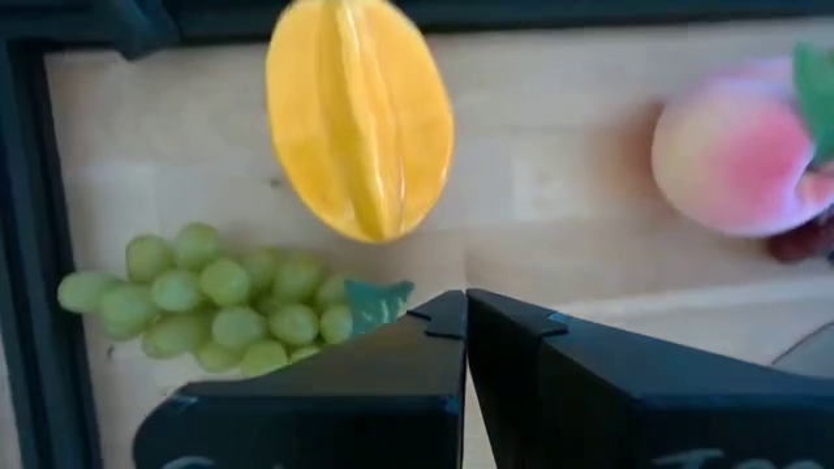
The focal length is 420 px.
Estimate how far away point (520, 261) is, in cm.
22.7
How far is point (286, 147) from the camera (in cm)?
16.9
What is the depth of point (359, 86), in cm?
15.5
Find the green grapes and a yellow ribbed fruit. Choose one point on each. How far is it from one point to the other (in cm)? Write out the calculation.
Green grapes: pixel (214, 302), depth ≈ 17.1 cm
Yellow ribbed fruit: pixel (359, 117), depth ≈ 15.6 cm
Difference across the image ≈ 9.4 cm
Depth difference = 17.1 - 15.6 = 1.5 cm
Straight-line distance = √(difference across the image² + depth difference²) = √(9.4² + 1.5²) = 9.5 cm
